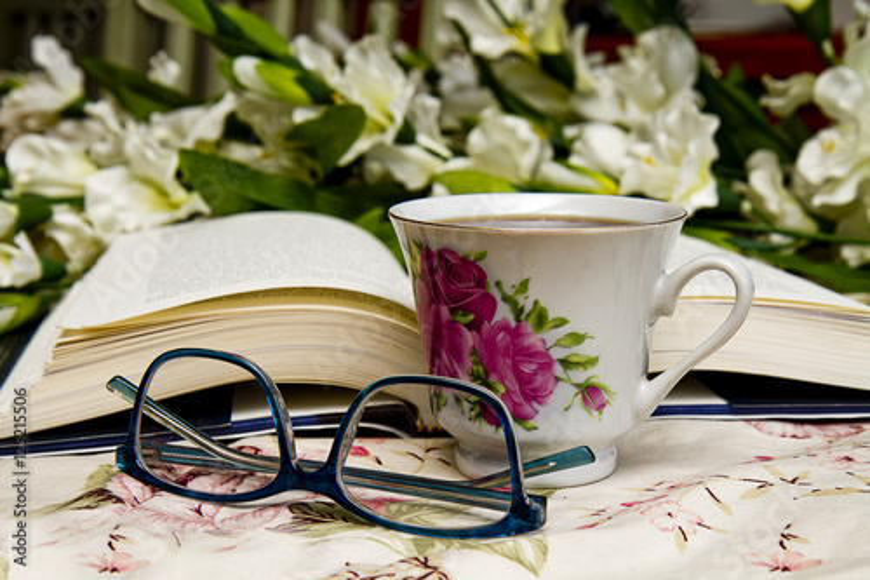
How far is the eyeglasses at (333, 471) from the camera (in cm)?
50.3
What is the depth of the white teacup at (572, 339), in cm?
50.8
